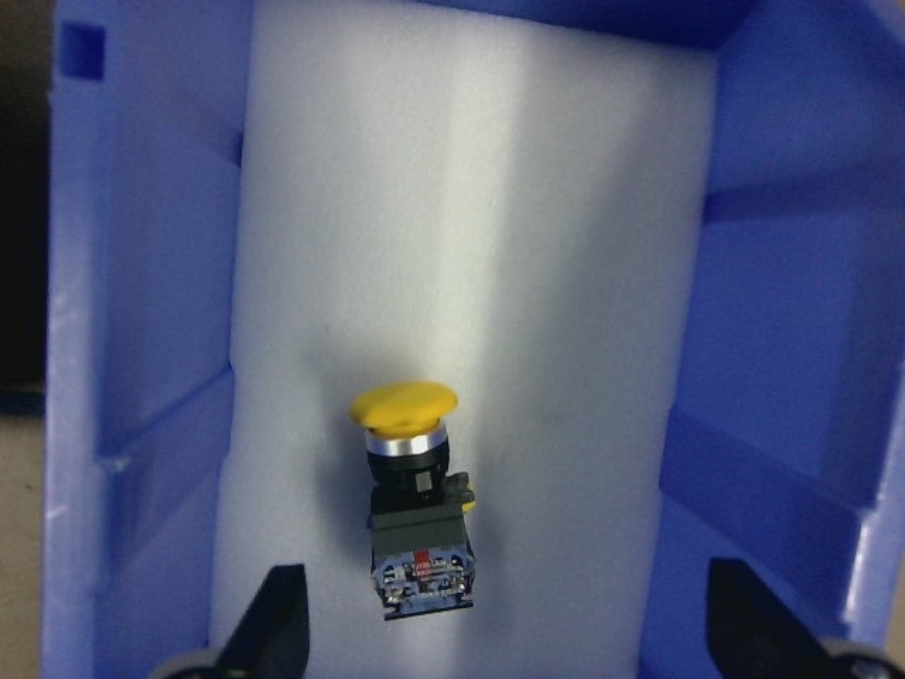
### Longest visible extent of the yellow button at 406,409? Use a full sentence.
The estimate for the length of the yellow button at 406,409 is 3.5 centimetres.

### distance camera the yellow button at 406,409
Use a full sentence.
From the viewpoint of this photo, the yellow button at 406,409 is 22.5 centimetres away.

